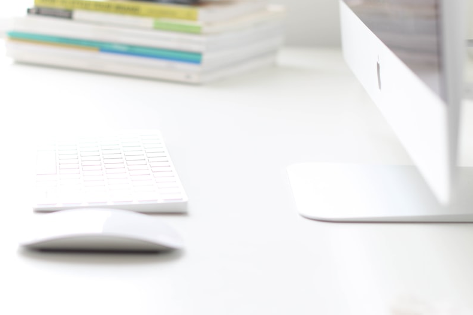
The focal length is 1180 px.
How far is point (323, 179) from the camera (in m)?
0.94
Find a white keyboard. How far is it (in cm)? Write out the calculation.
Location: (108, 175)
Edge pixels: (36, 173), (179, 178)
Apparent size = sqrt((179 - 36)^2 + (178 - 173)^2) = 143 px
Real size ≈ 11.2 cm
Depth = focal length * real size / apparent size = 1180 * 11.2 / 143 = 92.4 cm
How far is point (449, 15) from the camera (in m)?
0.76
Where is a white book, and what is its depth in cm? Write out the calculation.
Location: (135, 60)
Edge pixels: (8, 53), (273, 51)
Apparent size = sqrt((273 - 8)^2 + (53 - 51)^2) = 265 px
Real size ≈ 28.9 cm
Depth = focal length * real size / apparent size = 1180 * 28.9 / 265 = 128.7 cm
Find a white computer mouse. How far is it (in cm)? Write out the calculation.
Location: (100, 231)
Edge pixels: (26, 230), (178, 235)
Apparent size = sqrt((178 - 26)^2 + (235 - 230)^2) = 152 px
Real size ≈ 10.6 cm
Depth = focal length * real size / apparent size = 1180 * 10.6 / 152 = 82.3 cm
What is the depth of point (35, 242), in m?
0.82
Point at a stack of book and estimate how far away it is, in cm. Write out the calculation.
Location: (150, 37)
Edge pixels: (9, 35), (282, 37)
Apparent size = sqrt((282 - 9)^2 + (37 - 35)^2) = 273 px
Real size ≈ 29.3 cm
Depth = focal length * real size / apparent size = 1180 * 29.3 / 273 = 126.6 cm
